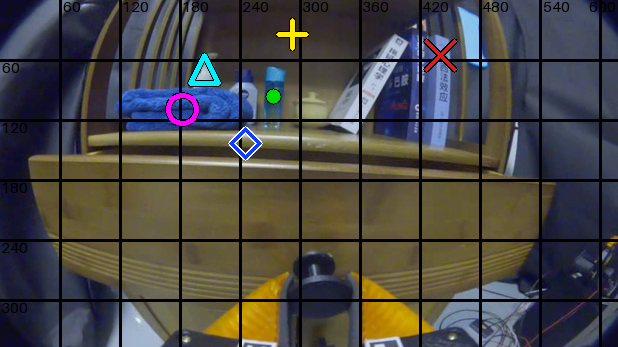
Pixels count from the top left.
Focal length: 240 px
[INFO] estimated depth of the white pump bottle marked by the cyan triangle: 44cm
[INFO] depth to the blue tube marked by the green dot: 47cm
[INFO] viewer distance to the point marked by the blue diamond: 22cm
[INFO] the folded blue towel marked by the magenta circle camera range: 25cm
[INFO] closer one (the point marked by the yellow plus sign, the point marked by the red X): the point marked by the red X
